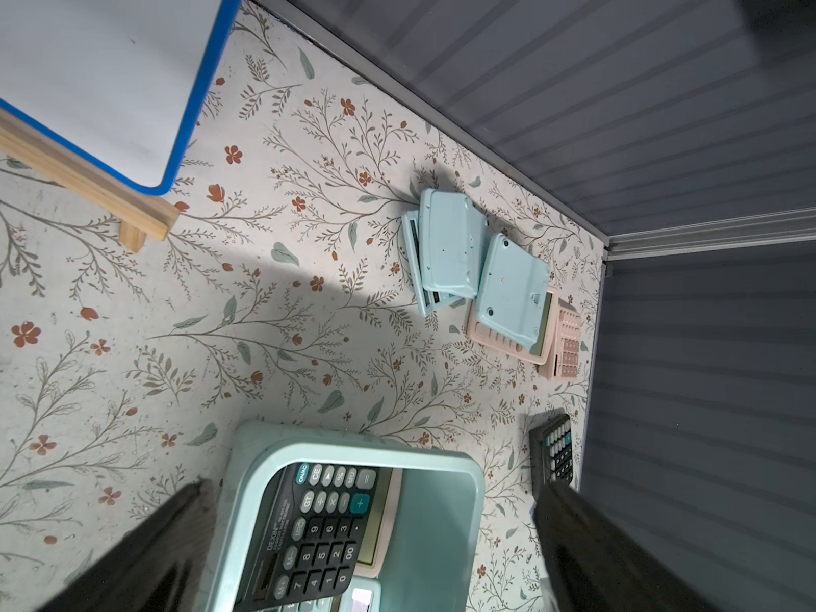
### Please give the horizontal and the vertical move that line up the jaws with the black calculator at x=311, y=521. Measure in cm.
5.0 to the left, 20.3 down

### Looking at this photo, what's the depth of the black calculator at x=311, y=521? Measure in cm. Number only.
29.7

